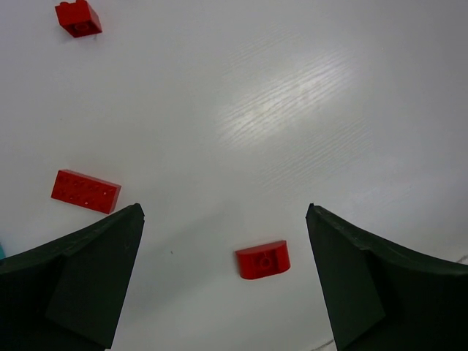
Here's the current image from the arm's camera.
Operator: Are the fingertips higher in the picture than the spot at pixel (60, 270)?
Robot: Yes.
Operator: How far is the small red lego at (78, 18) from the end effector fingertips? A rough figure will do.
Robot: 27 centimeters, roughly.
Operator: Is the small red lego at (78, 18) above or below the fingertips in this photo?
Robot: In the photo, the small red lego at (78, 18) is above the fingertips.
